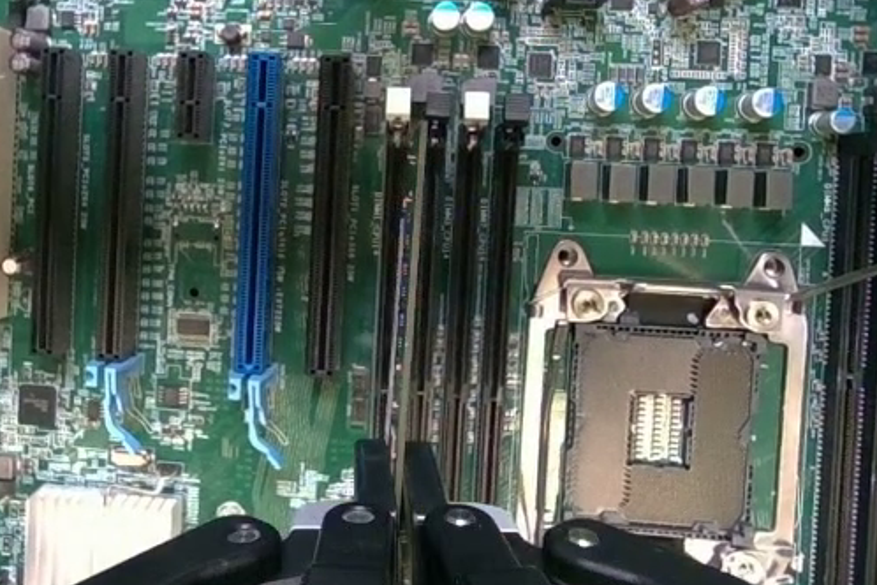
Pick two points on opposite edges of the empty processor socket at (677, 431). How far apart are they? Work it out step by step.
Real span ≈ 4.9 cm
Opposite edges: (570, 420), (745, 438)
Apparent span = √((745 − 570)² + (438 − 420)²) = 176 px
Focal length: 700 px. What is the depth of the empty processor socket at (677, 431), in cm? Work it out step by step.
Distance = focal length × real span ÷ apparent span = 700 × 4.9 ÷ 176 = 19.5 cm
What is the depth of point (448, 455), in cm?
19.9
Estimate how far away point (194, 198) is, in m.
0.207
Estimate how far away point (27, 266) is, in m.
0.204
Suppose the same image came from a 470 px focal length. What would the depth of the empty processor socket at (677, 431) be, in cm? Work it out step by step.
Distance = focal length × real span ÷ apparent span = 470 × 4.9 ÷ 176 = 13.1 cm
